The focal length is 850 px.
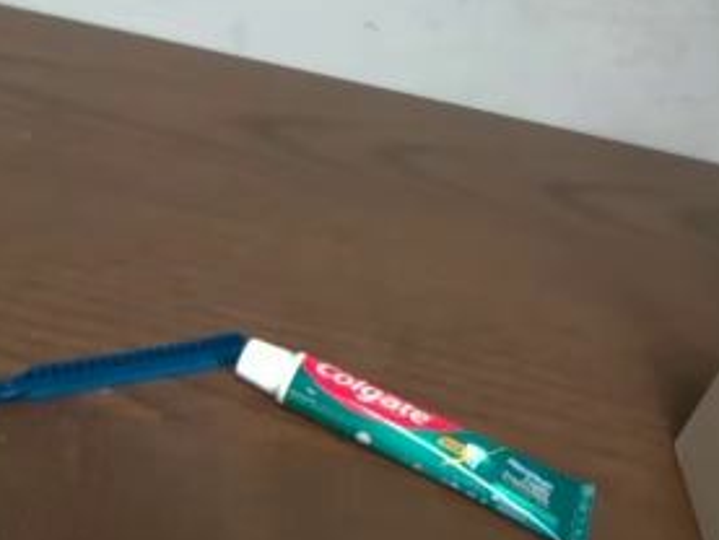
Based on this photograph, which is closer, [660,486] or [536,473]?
[536,473]

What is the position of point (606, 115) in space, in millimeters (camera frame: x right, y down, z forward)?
(184, -116, 623)

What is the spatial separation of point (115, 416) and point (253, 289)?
9.9 cm

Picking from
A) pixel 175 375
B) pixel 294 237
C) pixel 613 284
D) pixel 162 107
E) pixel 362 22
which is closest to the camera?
pixel 175 375

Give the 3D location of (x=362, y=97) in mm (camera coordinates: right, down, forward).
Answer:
(2, -123, 594)

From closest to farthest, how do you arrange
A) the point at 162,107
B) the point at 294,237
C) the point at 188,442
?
1. the point at 188,442
2. the point at 294,237
3. the point at 162,107

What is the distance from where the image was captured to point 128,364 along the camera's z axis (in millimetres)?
334

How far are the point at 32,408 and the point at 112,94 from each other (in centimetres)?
26.2

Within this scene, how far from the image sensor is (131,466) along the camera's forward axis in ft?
0.981

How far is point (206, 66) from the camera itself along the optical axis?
0.577m

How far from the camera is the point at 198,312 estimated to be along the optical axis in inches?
14.65

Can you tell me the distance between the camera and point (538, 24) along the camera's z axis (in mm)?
584

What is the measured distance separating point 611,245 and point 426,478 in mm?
239

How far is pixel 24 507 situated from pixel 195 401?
7.5 cm

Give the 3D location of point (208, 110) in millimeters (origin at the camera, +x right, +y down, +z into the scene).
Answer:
(-95, -101, 529)

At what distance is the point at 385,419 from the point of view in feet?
1.055

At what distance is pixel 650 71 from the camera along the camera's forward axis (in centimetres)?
60.2

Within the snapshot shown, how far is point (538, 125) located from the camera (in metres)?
0.623

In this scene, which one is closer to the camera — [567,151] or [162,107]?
[162,107]

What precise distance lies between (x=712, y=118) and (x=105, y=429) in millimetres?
505

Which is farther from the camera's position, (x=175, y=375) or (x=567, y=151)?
(x=567, y=151)

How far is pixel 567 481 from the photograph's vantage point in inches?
12.80

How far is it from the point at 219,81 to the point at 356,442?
1.036 feet
